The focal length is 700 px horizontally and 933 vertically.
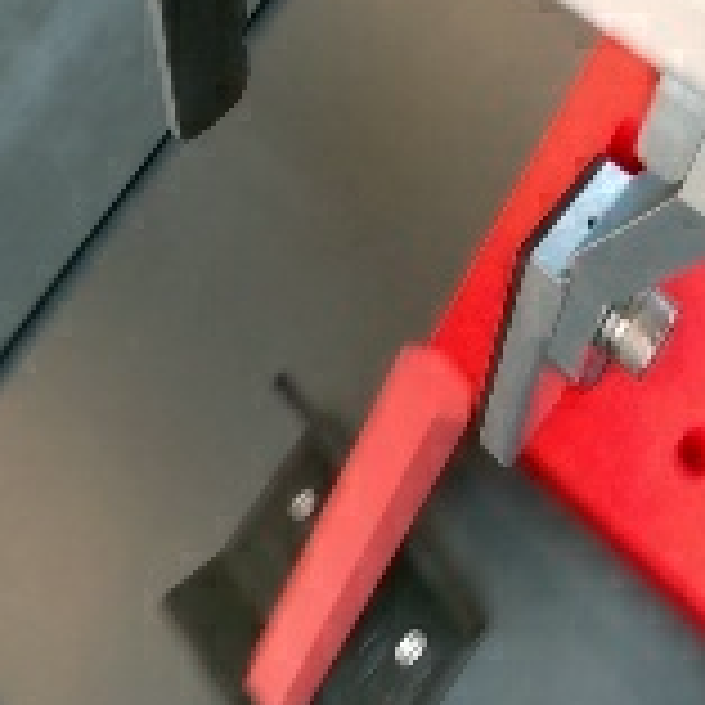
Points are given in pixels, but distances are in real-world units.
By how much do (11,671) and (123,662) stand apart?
71 mm

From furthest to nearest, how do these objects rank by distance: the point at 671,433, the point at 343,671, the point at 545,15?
the point at 545,15, the point at 343,671, the point at 671,433

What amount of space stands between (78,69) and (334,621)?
0.929ft

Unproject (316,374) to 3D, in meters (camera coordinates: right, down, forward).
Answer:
(-0.020, 0.009, 0.387)

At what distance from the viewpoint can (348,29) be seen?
0.43 meters

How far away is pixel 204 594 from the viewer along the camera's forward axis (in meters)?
0.35

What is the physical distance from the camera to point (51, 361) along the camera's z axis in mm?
421

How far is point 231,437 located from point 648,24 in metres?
0.33

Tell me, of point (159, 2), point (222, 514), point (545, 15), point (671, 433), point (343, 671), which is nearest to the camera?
point (159, 2)

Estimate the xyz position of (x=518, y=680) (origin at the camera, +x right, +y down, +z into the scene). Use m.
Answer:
(0.079, 0.118, 0.337)

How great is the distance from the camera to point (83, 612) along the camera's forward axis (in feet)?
1.26

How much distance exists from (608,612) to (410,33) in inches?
10.35

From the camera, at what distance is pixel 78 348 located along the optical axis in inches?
16.50

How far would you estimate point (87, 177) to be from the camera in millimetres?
419

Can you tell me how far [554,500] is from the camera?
13.80 inches

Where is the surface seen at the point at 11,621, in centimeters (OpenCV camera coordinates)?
(-19.8, 11.7, 39.1)

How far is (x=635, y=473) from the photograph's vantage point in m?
0.30

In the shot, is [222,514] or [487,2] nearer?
[222,514]

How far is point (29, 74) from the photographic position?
398 millimetres

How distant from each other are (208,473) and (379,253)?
5.22 inches

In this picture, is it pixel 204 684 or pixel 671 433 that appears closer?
pixel 671 433

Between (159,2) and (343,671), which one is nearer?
(159,2)

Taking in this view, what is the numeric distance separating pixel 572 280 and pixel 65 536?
360 mm
